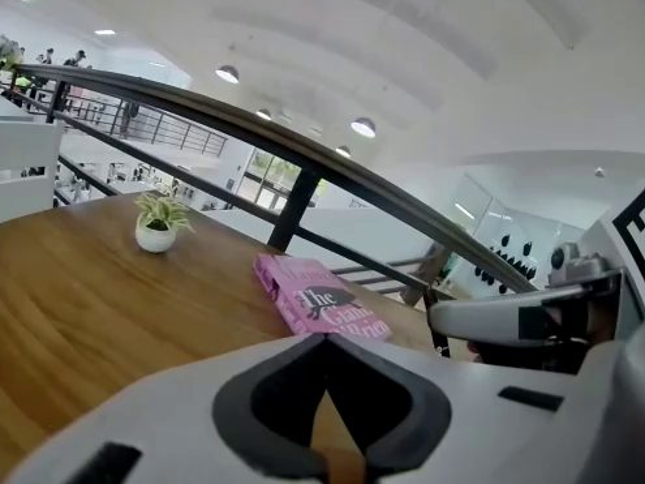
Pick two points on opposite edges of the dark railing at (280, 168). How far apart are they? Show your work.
Physical size: about 25.1 cm
Edges: (256, 216), (298, 134)
Size in pixels = sqrt((298 - 256)^2 + (216 - 134)^2) = 92 px
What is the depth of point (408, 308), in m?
0.535
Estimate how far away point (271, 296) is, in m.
0.302
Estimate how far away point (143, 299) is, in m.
0.175
